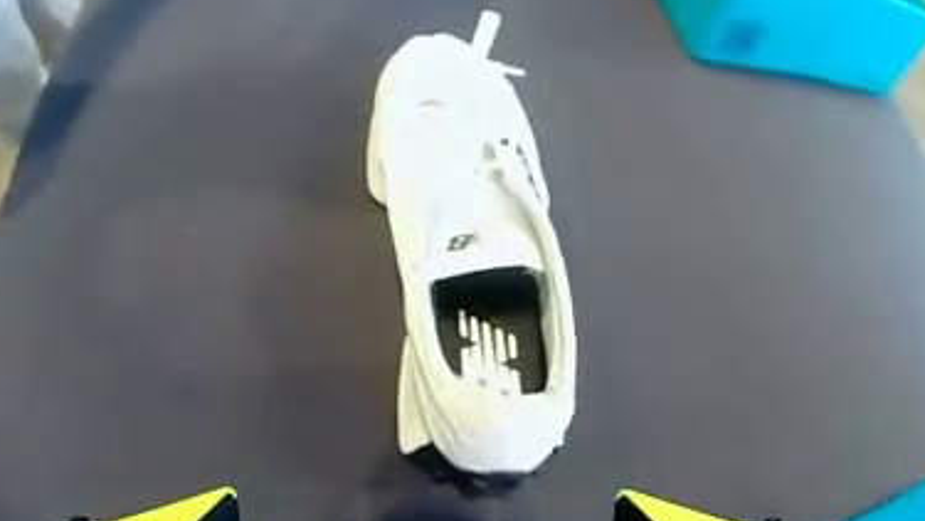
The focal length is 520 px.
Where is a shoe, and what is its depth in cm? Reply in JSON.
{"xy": [484, 401], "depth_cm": 19.7}
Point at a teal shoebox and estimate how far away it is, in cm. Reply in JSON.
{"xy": [820, 6], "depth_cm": 29.9}
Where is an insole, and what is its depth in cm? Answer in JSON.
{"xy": [484, 309], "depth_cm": 27.3}
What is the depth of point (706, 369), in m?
0.304
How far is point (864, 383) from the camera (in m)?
0.296
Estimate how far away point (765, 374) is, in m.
0.302
